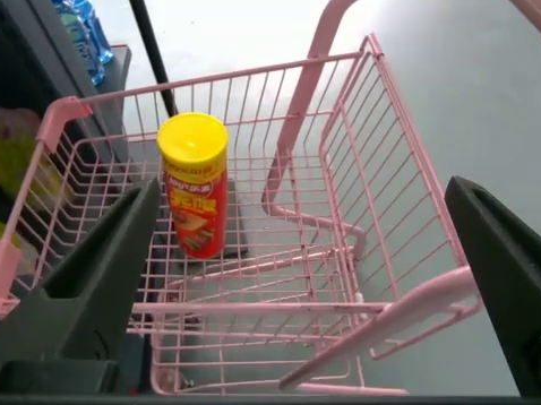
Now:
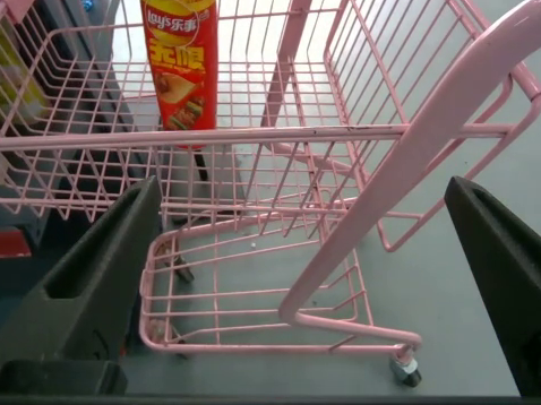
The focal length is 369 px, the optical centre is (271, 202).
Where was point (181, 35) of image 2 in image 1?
[198, 193]
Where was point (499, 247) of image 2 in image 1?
on the gripper
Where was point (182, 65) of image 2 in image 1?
[197, 207]
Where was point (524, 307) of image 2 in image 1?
on the gripper
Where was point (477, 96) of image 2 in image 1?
[430, 314]
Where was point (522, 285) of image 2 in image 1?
on the gripper
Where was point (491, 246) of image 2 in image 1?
on the gripper
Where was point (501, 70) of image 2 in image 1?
[446, 304]
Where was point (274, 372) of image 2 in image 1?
out of view
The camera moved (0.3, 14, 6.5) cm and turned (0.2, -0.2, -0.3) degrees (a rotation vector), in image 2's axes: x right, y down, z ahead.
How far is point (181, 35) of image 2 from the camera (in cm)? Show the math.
In image 1: (198, 193)
Lens distortion: small
Corrected for the turn = (198, 193) rotated by (-0.2, 0.2, 0.3) degrees = (199, 194)
Disparity in y = 194 − 35 = 159 px
Pixels from centre = 194 − 202 = -8 px
Depth = (focal length × move down − pixels from centre × move ahead) / disparity = (369 × 14 − (-8) × 6.5) / 159 = (5166 − (-52)) / 159 = 5218 / 159 = 32.8 cm
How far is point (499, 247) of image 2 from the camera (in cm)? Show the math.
In image 1: it moves with the camera, so can't triangulate
Depth by eye ≈ 9.1 cm
